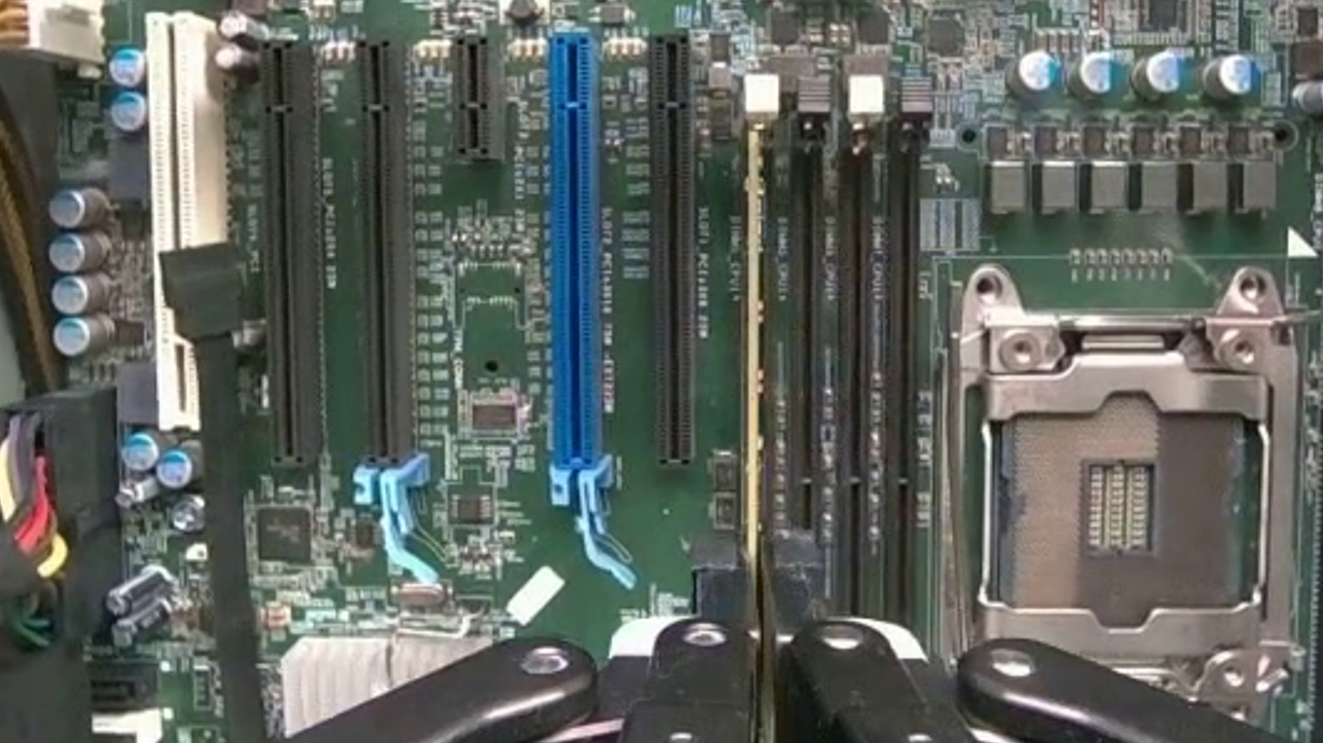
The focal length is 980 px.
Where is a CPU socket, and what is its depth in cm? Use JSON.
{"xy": [1120, 446], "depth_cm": 20.5}
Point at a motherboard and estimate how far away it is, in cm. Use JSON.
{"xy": [695, 202], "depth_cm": 20.8}
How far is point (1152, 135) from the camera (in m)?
0.20
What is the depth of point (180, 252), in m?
0.19
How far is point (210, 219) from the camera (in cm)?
20.3
